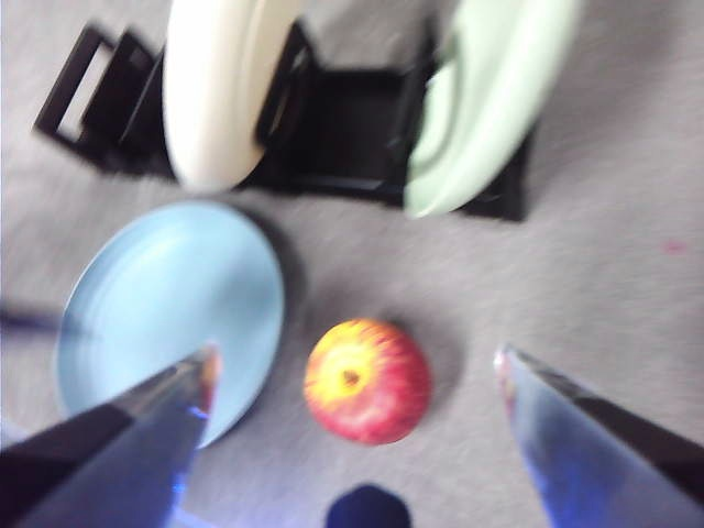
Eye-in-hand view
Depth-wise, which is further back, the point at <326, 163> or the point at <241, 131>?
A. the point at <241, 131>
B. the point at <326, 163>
B
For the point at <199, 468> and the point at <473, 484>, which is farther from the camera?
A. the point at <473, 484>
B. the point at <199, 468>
B
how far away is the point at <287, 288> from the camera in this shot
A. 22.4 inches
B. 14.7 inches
B
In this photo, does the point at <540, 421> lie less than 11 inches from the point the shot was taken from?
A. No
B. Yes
B
